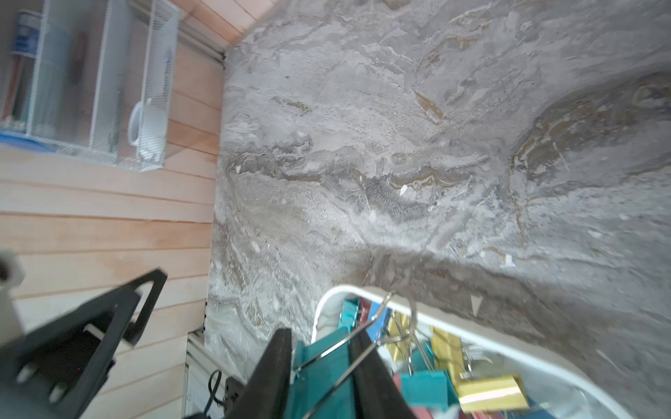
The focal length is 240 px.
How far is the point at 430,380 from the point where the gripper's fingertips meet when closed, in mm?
200

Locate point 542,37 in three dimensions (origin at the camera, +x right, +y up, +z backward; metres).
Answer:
(0.201, 0.143, -0.212)

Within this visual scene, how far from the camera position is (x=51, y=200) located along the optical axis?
1.482 feet

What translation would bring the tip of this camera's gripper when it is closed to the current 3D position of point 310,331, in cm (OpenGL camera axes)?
(-1.8, -12.8, -26.6)

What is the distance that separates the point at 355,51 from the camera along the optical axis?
34.7 centimetres

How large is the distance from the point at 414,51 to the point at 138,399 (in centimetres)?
85.0

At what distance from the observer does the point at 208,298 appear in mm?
575

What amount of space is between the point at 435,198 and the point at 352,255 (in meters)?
0.128

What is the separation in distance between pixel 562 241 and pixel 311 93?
0.365 meters

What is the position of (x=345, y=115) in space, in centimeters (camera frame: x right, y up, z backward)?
(3.6, 12.7, -35.0)

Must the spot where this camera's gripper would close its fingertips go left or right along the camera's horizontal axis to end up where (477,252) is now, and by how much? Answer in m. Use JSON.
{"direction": "right", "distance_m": 0.153}

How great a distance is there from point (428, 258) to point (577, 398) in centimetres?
13.9

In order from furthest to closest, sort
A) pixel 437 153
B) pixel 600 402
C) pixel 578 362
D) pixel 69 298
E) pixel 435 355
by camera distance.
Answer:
pixel 69 298 > pixel 437 153 > pixel 435 355 > pixel 578 362 > pixel 600 402

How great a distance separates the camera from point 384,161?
30.4 cm

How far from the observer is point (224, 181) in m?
0.568

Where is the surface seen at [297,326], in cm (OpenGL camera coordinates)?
(-3.9, -18.1, -37.7)

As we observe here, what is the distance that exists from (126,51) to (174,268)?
470 mm

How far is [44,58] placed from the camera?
379 mm

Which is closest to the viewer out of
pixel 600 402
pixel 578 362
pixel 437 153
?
pixel 600 402

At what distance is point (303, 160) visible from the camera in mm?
401

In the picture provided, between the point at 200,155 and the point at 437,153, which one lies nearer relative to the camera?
the point at 437,153

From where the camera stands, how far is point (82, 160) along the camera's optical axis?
1.521ft

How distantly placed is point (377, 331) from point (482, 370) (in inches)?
3.84

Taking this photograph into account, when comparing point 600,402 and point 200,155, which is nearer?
point 600,402

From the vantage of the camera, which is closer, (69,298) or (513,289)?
(513,289)

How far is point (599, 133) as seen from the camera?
0.611 feet

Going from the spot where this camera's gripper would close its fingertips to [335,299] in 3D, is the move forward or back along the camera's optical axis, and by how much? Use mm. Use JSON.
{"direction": "forward", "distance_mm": 175}
